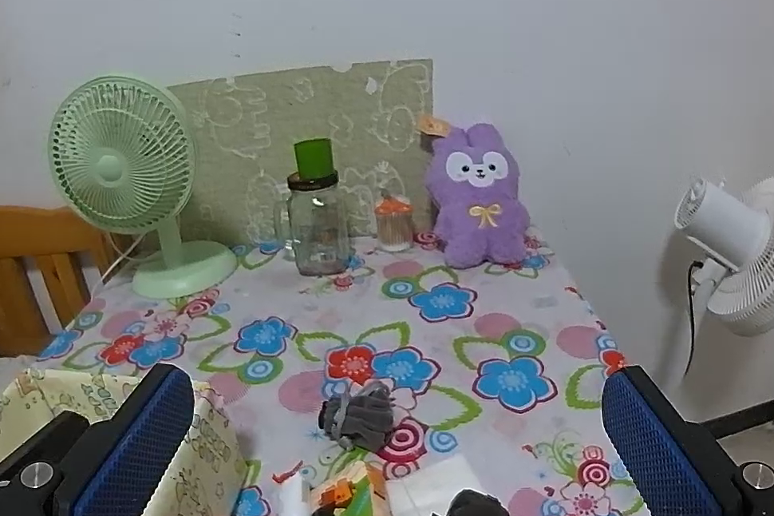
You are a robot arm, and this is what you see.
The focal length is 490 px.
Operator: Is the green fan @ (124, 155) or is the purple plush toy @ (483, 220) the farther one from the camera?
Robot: The purple plush toy
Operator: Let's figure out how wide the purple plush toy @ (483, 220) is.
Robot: ~120 mm
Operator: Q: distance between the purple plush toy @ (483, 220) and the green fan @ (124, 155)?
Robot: ~489 mm
